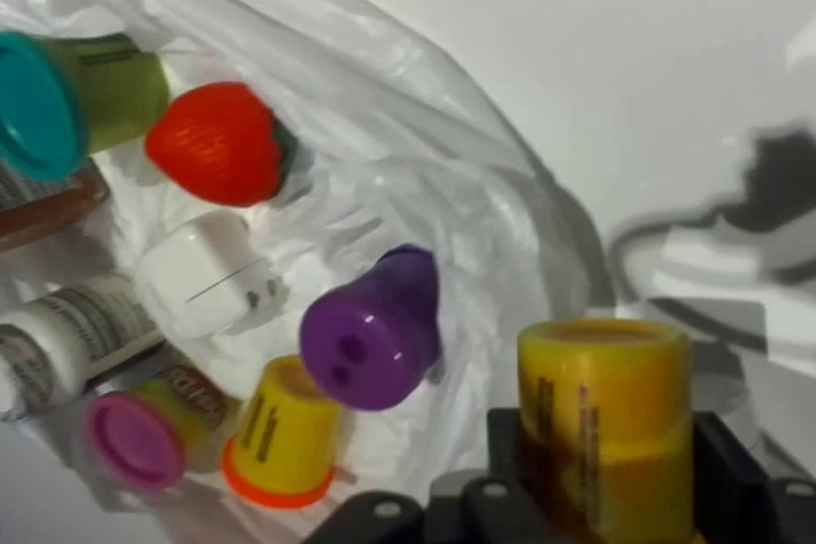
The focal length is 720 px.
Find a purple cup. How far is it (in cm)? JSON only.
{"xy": [368, 325], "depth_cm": 23.7}
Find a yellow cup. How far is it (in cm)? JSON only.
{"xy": [281, 448], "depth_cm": 31.0}
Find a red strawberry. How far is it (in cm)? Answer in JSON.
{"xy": [211, 145], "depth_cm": 25.2}
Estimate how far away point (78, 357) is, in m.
0.31
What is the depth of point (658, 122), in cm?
22.4
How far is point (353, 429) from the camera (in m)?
0.34
